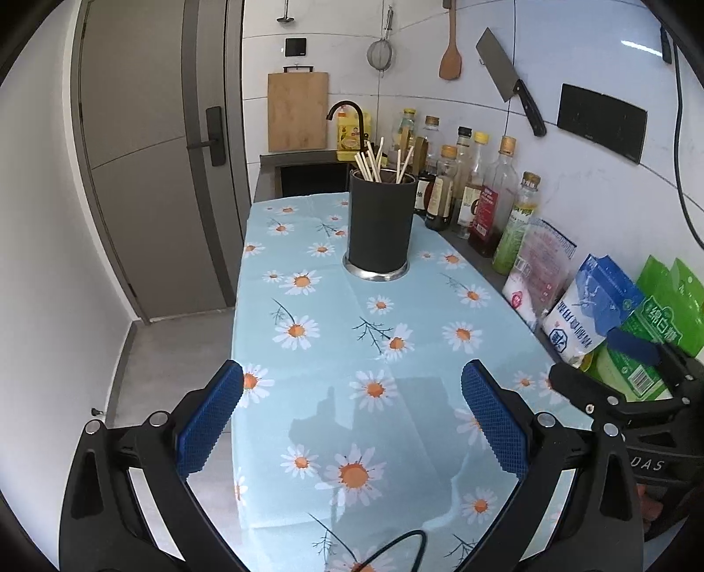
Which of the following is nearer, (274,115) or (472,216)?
(472,216)

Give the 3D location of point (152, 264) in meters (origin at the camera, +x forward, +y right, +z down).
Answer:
(1.200, -1.094, -0.119)

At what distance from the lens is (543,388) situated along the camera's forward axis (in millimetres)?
279

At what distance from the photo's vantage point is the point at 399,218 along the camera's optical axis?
0.389 metres

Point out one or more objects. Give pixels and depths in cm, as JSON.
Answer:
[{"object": "daisy-print tablecloth", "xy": [395, 308], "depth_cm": 39.6}, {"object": "black utensil holder", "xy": [381, 224], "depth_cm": 39.1}]

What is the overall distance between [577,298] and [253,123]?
121.8cm

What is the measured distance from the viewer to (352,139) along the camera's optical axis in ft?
3.402

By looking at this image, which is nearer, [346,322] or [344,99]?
[346,322]

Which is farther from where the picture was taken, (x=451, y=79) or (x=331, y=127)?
(x=331, y=127)

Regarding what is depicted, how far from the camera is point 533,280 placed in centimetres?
35.0

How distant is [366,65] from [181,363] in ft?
5.684

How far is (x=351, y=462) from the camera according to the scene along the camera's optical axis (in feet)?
0.732

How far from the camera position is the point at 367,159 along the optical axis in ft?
1.360

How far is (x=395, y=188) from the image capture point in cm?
35.5

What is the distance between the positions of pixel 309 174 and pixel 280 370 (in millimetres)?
966

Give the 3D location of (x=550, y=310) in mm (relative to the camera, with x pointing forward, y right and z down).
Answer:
(342, 311, 38)

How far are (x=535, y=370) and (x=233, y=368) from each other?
1.232ft

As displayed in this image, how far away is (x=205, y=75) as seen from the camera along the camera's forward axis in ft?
2.449
